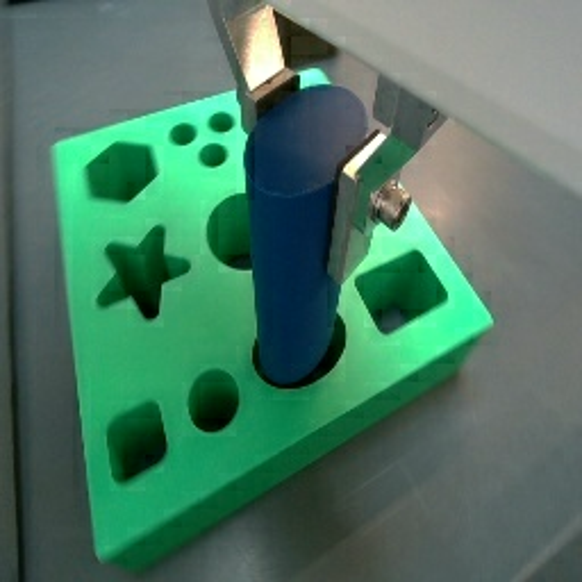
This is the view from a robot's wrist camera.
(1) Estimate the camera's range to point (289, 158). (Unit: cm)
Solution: About 11.9 cm from the camera.
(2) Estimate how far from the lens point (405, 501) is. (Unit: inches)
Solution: Roughly 8.4 in.
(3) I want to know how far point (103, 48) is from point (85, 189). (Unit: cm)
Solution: The distance is about 25.2 cm.
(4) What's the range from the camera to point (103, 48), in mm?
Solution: 422 mm.
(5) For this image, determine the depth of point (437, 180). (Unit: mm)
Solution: The camera is 342 mm from point (437, 180).
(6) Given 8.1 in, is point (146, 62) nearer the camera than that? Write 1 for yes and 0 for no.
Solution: 0
